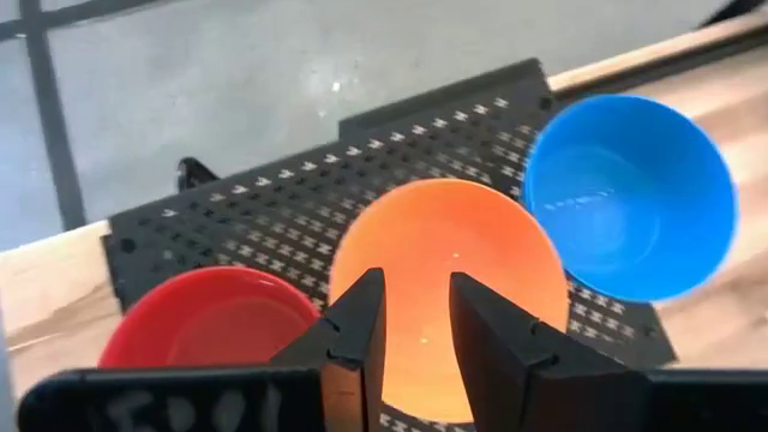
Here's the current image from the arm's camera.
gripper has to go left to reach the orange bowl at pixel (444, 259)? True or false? false
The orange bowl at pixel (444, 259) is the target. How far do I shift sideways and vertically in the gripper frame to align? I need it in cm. 2 cm to the right, 4 cm down
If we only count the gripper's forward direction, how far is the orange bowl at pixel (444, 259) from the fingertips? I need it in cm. 10 cm
